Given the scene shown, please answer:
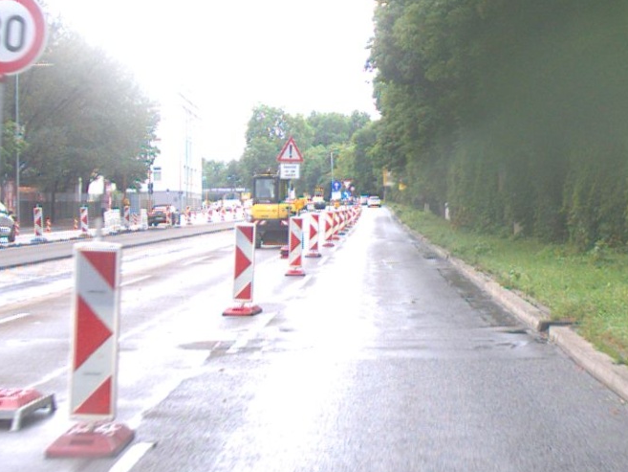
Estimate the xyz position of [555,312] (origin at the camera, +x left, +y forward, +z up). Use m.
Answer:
(-3.21, 20.31, -0.97)

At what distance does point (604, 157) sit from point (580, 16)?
3.21 meters

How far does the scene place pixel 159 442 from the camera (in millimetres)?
10339

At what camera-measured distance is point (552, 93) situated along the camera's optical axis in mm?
36847

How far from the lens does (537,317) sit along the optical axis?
20.9 meters

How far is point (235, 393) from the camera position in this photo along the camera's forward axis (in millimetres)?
12994

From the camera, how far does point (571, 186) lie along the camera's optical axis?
37.8 metres

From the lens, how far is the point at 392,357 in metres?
16.3

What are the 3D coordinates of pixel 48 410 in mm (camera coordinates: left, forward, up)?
(1929, 11508, -1207)

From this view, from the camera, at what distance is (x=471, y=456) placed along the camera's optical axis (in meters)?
9.69

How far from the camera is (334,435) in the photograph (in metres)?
10.6

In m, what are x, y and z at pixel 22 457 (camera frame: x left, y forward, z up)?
(1.95, 10.60, -1.41)

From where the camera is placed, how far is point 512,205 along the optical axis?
179ft
